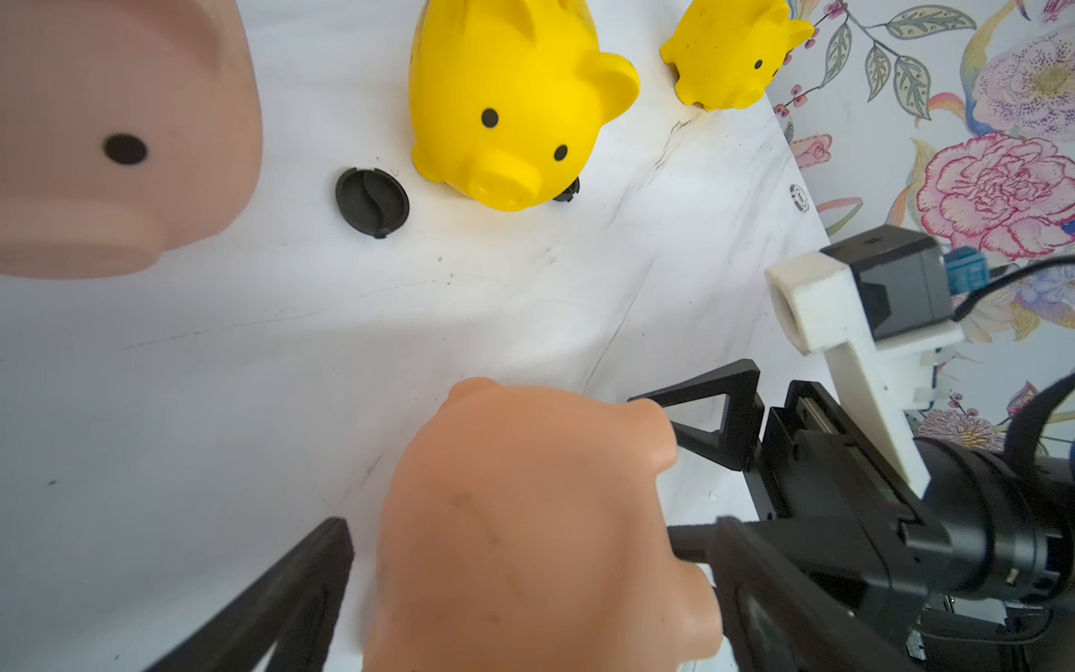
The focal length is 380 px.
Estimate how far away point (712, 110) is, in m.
0.46
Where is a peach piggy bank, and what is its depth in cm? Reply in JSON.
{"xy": [132, 115], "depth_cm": 8.9}
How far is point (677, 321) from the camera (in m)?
0.31
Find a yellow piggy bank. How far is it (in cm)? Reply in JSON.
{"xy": [517, 85], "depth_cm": 15.5}
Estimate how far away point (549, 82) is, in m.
0.16
